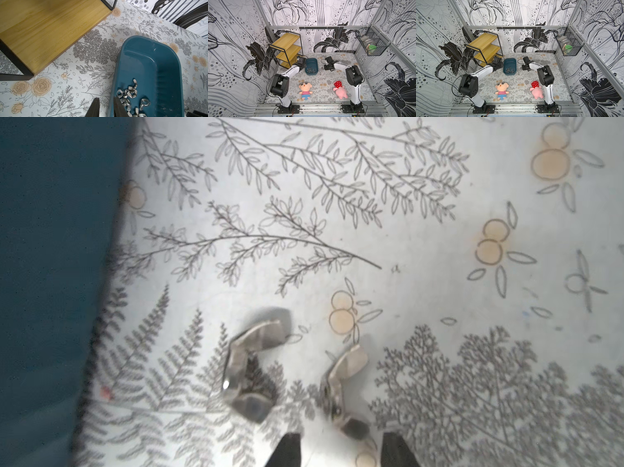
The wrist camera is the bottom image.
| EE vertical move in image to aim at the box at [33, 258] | up |
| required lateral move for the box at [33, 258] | left |
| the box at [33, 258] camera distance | 3 inches |
